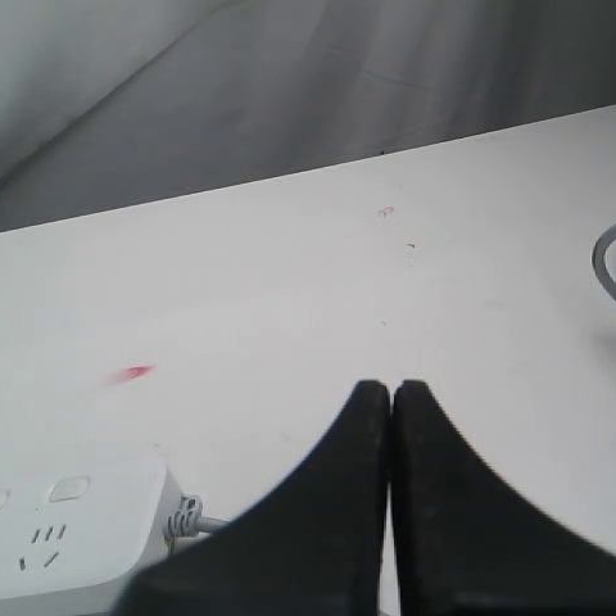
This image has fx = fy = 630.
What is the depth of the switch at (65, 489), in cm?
31.5
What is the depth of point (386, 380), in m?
0.39
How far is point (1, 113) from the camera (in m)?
0.84
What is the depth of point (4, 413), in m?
0.42
